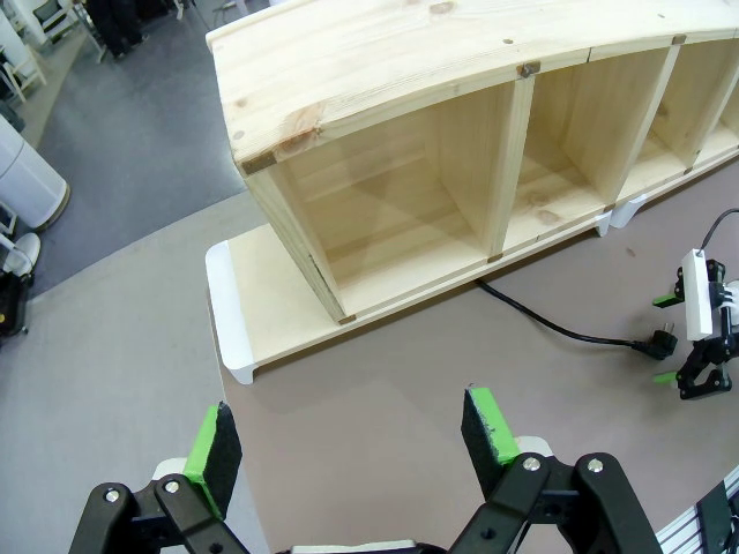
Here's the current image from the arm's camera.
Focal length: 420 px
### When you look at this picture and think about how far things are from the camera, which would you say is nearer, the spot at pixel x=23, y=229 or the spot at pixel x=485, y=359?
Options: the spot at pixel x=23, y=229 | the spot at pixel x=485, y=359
the spot at pixel x=485, y=359

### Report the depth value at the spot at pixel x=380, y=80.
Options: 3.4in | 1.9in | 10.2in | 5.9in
10.2in

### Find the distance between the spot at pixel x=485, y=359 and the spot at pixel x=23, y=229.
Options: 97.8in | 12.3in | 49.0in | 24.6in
97.8in

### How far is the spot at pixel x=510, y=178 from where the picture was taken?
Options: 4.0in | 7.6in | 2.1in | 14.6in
14.6in

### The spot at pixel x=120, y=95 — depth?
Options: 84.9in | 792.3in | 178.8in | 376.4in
84.9in

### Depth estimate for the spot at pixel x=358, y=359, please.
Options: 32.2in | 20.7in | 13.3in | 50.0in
20.7in

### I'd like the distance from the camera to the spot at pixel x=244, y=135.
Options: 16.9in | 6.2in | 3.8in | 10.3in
10.3in

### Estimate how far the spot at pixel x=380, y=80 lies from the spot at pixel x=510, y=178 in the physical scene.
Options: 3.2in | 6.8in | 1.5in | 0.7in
6.8in

